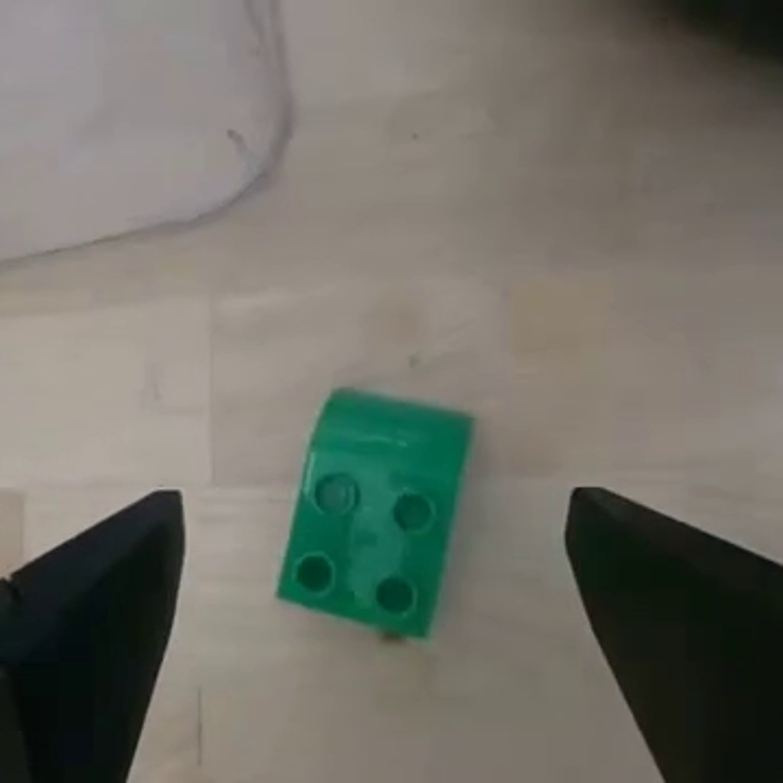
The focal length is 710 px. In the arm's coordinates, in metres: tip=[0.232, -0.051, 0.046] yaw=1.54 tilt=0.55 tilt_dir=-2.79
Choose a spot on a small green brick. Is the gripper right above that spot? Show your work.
Small green brick: at (373, 512)
Going straight down, the gripper lands at: (398, 510)
Error right in the image ≈ -0.005 m
Error up in the image ≈ -0.001 m
Image right, in the arm's axes = (cos(yaw), sin(yaw)) = (cos(1.54), sin(1.54)) = (0.031, 1.000)
Image up, in the arm's axes = (-sin(yaw), cos(yaw)) = (-1.000, 0.031)
Move = error right · image right + error up · image up = -0.005 · (0.031, 1.000) + (-0.001) · (-1.000, 0.031) = (0.001, -0.005) m
Target = tip + move = (0.232, -0.051) + (0.001, -0.005) = (0.233, -0.056) m
Length of the move = √(0.001² + (-0.005)²) = 0.005 m
Lined up (within 0.02 m)? 0.005 < 0.02, so yes
